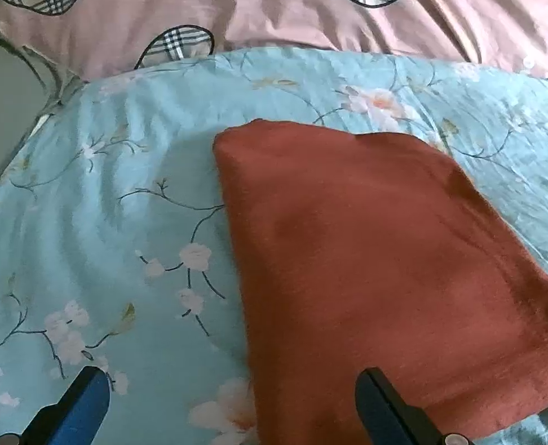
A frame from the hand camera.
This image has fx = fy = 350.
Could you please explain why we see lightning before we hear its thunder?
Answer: Light travels much faster than sound, so the flash reaches us first.
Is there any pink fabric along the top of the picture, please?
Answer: Yes, there is.
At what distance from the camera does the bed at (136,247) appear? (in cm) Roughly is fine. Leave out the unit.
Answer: 29
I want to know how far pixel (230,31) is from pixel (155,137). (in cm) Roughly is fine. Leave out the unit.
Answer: 25
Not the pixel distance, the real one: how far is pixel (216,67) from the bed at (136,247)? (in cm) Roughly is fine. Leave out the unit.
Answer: 34
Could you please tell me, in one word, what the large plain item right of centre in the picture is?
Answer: Cloth
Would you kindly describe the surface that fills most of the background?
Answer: Light blue floral fabric
